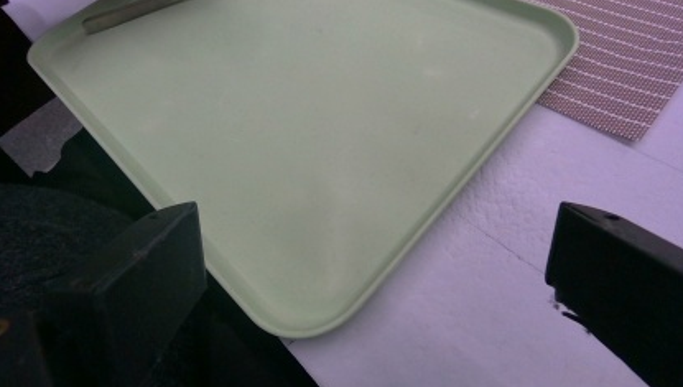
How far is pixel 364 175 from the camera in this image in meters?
0.209

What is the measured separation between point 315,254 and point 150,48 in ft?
0.814

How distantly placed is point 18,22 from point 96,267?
1.506 feet

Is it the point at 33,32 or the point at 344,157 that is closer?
the point at 344,157

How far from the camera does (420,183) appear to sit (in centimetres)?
20.0

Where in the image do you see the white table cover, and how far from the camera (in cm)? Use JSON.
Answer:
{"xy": [455, 325], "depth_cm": 16.4}

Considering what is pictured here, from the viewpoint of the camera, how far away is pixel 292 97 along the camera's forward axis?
250 millimetres

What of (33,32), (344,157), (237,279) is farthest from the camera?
(33,32)

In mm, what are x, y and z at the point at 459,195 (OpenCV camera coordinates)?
(65, 1, 196)

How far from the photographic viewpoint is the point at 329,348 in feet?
0.546

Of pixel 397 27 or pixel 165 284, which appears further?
pixel 397 27

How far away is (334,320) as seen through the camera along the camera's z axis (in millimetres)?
166

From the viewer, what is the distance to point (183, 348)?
184mm

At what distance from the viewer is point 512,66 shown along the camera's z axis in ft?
0.760

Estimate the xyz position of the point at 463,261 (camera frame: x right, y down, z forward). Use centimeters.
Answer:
(6.1, 3.4, 17.8)

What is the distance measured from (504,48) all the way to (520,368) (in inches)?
7.76

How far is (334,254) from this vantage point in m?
0.187

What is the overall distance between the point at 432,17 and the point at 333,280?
0.689ft
